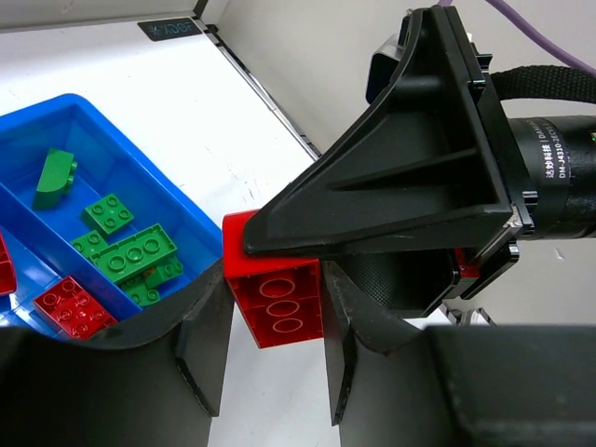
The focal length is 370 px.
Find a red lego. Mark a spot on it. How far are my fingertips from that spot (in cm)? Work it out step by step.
Where the fingertips would meet: pixel (277, 268), depth ≈ 14.9 cm
Red lego: pixel (274, 289), depth ≈ 13.3 cm
Ahead = object depth − fingertip depth = 13.3 − 14.9 = -1.6 cm
Right of the fingertips ≈ -0.1 cm
Down from the fingertips ≈ 0.6 cm
Total distance = √(ahead² + right² + down²) = √((-1.6)² + (-0.1)² + 0.6²) = 1.7 cm
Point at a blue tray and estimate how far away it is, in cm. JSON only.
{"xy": [65, 123], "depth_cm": 30.6}
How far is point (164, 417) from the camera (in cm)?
6.7
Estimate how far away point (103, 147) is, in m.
0.316
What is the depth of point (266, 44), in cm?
65.6
